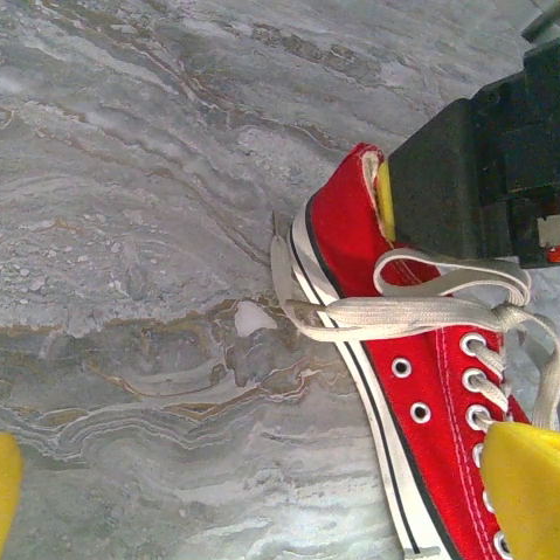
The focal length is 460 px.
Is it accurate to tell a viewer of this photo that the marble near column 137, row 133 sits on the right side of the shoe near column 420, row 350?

No.

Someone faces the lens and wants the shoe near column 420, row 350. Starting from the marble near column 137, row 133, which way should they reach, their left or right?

Left.

